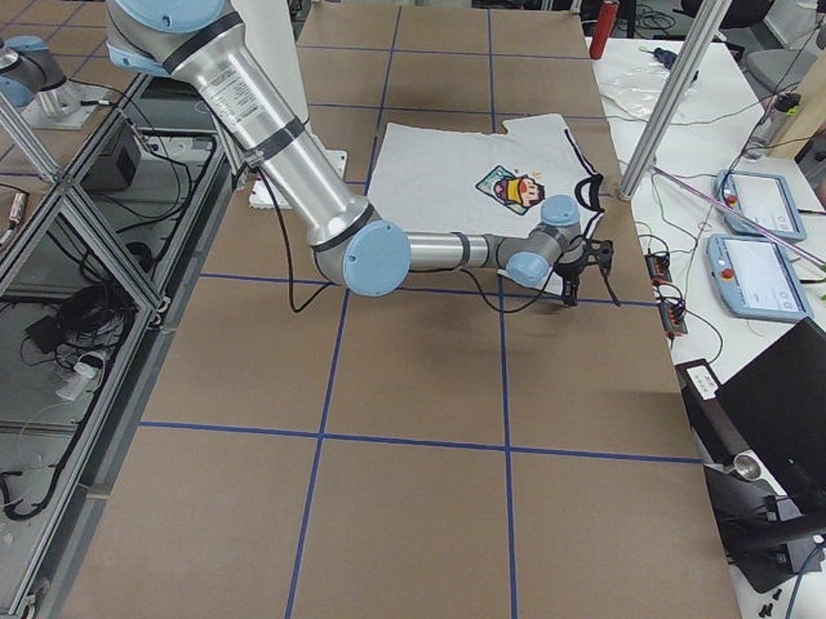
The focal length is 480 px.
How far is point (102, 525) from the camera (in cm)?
92.4
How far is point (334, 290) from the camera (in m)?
1.242
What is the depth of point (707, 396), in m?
1.106
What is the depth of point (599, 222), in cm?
138.0
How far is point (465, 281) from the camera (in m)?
1.258
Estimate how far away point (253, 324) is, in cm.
118.3
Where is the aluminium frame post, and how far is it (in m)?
(707, 19), 1.011 m
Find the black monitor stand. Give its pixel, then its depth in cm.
(758, 522), 97.8 cm
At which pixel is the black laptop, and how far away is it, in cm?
(775, 405), 87.8 cm
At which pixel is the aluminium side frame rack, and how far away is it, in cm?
(94, 243), 173.3 cm
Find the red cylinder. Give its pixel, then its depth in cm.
(607, 19), 197.9 cm
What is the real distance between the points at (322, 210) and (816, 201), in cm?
175.0
